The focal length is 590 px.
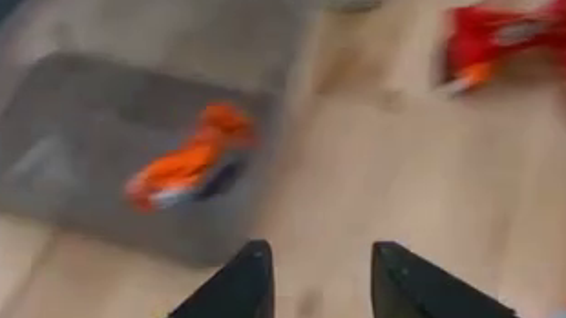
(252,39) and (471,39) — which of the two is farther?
(471,39)

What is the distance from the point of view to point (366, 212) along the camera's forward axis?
1.075 feet

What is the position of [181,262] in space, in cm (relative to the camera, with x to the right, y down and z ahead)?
(-5.3, 5.4, 30.7)

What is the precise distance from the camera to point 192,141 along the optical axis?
33.1 centimetres

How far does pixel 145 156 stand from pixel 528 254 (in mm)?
219

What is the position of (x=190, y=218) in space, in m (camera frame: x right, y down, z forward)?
(-0.040, 0.026, 0.258)

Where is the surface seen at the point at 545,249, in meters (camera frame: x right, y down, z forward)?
(0.139, 0.048, 0.315)

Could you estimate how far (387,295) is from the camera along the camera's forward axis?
0.307ft

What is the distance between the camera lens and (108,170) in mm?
341

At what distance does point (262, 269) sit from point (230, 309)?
0.051ft

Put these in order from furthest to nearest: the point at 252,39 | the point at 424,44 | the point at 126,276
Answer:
1. the point at 424,44
2. the point at 252,39
3. the point at 126,276

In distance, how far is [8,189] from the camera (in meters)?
0.292

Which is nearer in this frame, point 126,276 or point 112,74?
point 126,276

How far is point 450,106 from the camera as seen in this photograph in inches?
14.55

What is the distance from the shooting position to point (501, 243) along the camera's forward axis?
31.7 centimetres

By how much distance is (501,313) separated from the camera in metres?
0.077

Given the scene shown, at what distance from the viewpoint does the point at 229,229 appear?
11.09 inches

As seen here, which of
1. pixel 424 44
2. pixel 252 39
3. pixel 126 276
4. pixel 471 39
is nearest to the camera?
pixel 126 276

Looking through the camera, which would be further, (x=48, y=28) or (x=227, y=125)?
(x=48, y=28)

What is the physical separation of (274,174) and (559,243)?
158 millimetres

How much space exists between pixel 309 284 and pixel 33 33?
0.774 feet

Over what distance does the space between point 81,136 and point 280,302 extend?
0.519ft

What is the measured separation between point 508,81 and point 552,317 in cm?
15.5
